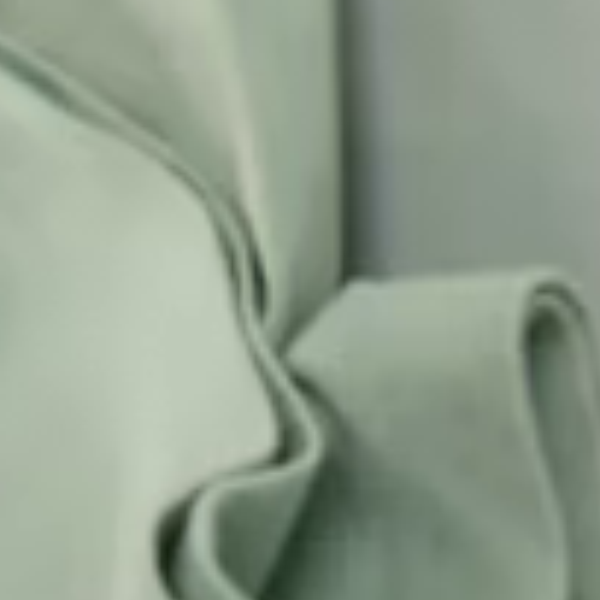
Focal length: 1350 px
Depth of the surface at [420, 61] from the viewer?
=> The camera is 0.172 m from the surface at [420, 61].
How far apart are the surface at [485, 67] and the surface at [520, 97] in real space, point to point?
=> approx 0.006 m
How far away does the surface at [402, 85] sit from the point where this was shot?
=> Approximately 0.174 m.
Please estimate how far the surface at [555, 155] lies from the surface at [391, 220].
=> That's roughly 0.026 m.
